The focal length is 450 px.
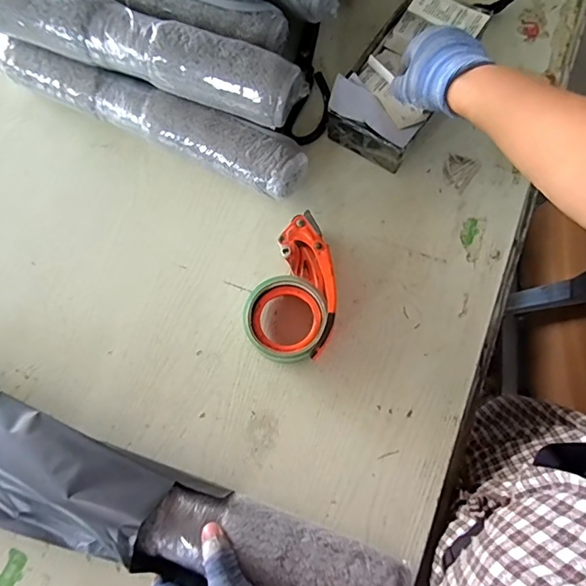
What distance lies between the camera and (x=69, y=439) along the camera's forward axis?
1.458ft

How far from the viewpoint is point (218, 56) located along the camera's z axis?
0.458m

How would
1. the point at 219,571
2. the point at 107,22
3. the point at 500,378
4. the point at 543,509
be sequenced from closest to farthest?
1. the point at 543,509
2. the point at 219,571
3. the point at 107,22
4. the point at 500,378

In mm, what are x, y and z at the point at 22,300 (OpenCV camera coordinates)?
(-321, 9, 531)

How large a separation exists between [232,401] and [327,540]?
0.166 metres

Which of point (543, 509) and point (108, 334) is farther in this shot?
point (108, 334)

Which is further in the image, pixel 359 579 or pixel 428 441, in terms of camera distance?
pixel 428 441

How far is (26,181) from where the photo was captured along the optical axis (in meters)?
0.563

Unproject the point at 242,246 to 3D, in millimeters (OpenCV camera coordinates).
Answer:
(-61, -56, 541)

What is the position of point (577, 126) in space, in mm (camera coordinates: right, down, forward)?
(212, -124, 337)

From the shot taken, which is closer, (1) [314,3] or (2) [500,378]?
(1) [314,3]

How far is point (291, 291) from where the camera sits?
48.4 cm

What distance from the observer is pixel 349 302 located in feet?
1.708

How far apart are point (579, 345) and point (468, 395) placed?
541 millimetres

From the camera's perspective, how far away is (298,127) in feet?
1.835

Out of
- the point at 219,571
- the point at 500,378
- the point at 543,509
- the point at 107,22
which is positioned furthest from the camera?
the point at 500,378

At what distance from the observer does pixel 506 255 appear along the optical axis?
52.5 centimetres

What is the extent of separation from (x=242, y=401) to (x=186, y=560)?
15.5 centimetres

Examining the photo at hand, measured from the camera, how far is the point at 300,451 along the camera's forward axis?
0.489 metres

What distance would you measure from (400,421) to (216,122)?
385mm

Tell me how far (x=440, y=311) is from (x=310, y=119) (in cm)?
28.3

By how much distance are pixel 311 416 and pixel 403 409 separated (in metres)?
0.099

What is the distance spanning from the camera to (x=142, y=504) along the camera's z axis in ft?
1.341
